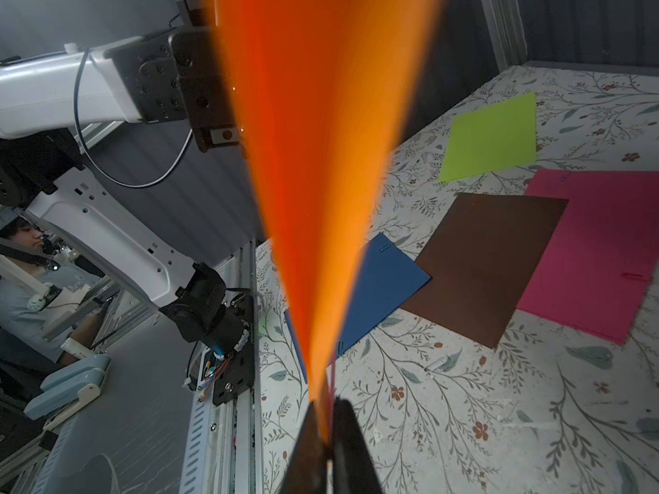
Say how far the tool tip is from the pink sheet at <595, 270>. Use cm. Leave out the unit.
35.1
